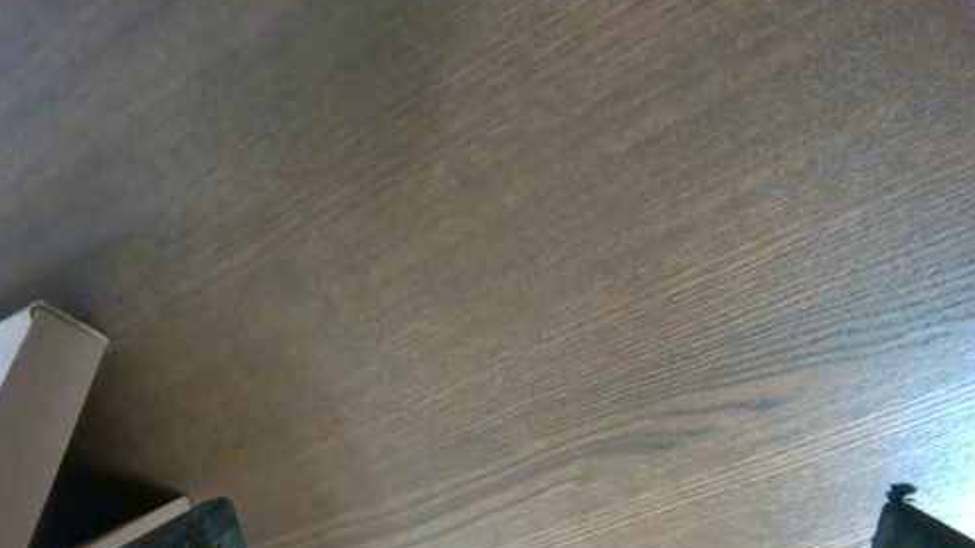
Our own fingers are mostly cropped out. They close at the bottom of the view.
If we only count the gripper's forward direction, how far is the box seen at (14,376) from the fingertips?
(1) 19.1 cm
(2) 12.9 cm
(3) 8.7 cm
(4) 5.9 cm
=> (1) 19.1 cm
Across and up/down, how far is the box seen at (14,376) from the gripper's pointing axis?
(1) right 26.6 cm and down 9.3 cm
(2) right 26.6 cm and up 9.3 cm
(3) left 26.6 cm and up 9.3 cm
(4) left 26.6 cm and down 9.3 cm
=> (4) left 26.6 cm and down 9.3 cm
